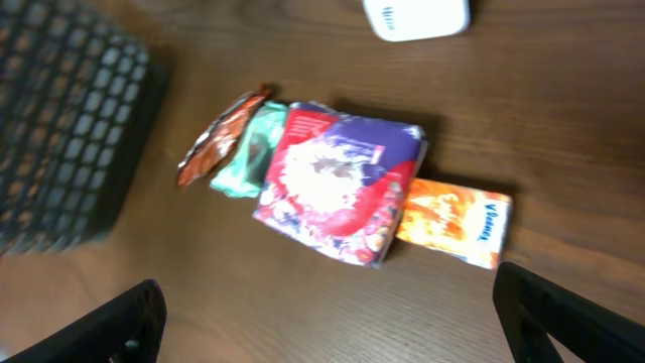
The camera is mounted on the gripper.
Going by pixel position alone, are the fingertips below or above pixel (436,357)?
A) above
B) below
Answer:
A
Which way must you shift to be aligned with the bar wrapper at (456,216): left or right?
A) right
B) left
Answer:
A
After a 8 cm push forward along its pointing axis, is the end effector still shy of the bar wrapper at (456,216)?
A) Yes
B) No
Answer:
A
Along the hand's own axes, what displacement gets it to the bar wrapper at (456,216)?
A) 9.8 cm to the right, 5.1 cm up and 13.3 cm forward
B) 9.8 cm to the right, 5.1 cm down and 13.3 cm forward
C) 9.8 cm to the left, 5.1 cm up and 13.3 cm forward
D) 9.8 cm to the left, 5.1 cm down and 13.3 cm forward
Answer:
B
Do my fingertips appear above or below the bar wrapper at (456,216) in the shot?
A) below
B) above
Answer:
A
